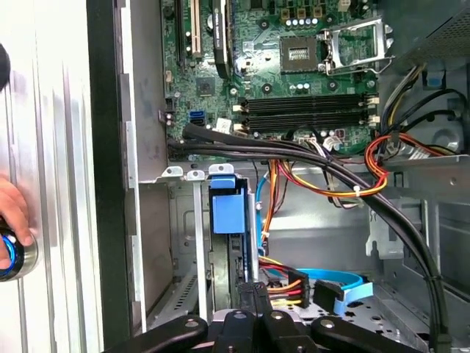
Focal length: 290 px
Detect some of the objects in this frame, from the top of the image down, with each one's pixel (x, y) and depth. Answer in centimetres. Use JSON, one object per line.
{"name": "green motherboard", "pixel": [269, 39], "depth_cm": 33.7}
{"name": "black RAM module", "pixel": [218, 59], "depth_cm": 27.3}
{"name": "metal CPU socket bracket", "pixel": [332, 65], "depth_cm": 33.0}
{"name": "black RAM module", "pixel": [332, 103], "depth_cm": 32.9}
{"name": "black cable bundle", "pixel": [429, 116], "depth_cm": 33.3}
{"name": "black RAM module", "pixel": [270, 123], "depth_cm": 33.2}
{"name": "black cable bundle", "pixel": [395, 126], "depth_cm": 31.5}
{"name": "black cable bundle", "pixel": [230, 146], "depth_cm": 27.1}
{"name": "red and yellow wire", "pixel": [284, 167], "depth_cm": 28.0}
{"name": "red and yellow wire", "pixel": [274, 176], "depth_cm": 28.1}
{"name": "blue flat cable", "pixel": [263, 180], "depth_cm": 28.9}
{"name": "blue plastic drive latch", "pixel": [228, 182], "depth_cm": 19.6}
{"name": "blue plastic drive latch", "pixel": [228, 210], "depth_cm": 20.0}
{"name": "blue flat cable", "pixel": [361, 291], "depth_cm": 16.7}
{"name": "red and yellow wire", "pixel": [288, 294], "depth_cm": 20.3}

